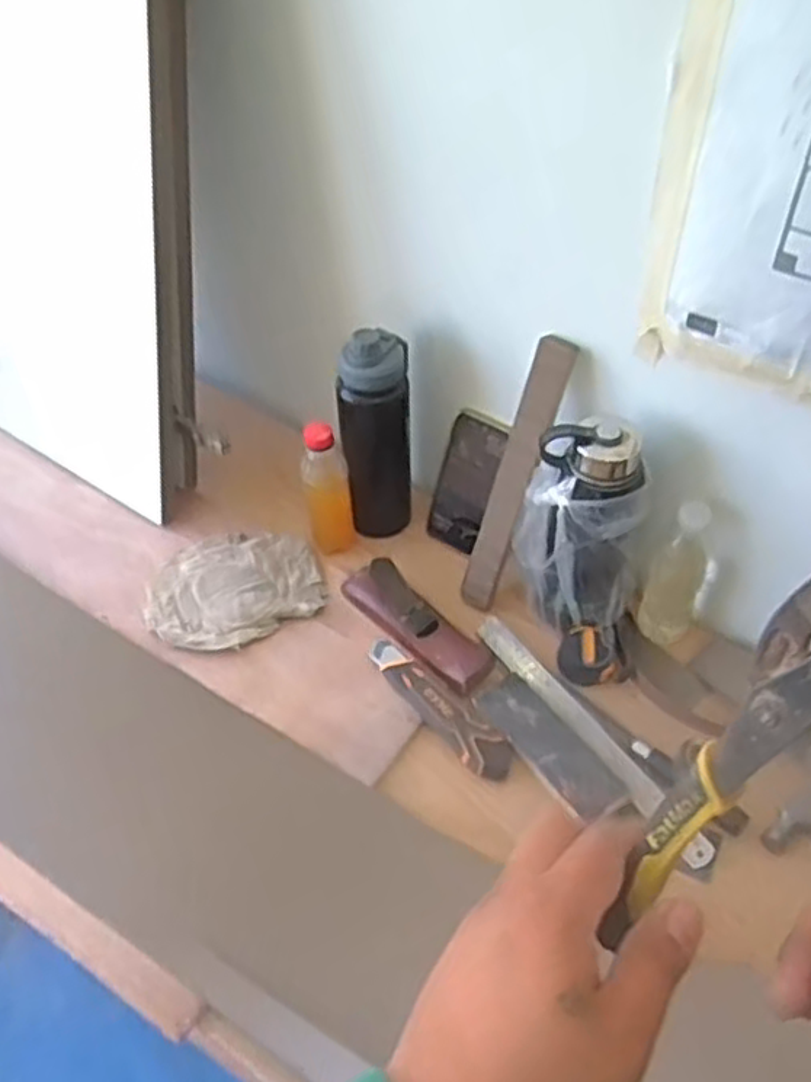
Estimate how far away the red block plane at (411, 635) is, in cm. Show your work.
Edge pixels: (355, 571), (481, 684)
True size parallel to the image plane ≈ 18.0 cm
Size in pixels = √((481 − 355)² + (684 − 571)²) = 169 px
Focal length ≈ 900 px
Depth = focal length × true size ÷ size in pixels = 900 × 18.0 ÷ 169 = 95.9 cm
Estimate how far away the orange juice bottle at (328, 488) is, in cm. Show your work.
Edge pixels: (316, 420), (336, 555)
True size parallel to the image plane ≈ 15.0 cm
Size in pixels = √((336 − 316)² + (555 − 420)²) = 136 px
Depth = focal length × true size ÷ size in pixels = 900 × 15.0 ÷ 136 = 99.3 cm
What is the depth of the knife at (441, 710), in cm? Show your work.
Edge pixels: (374, 641), (507, 775)
True size parallel to the image plane ≈ 19.0 cm
Size in pixels = √((507 − 374)² + (775 − 641)²) = 189 px
Depth = focal length × true size ÷ size in pixels = 900 × 19.0 ÷ 189 = 90.5 cm
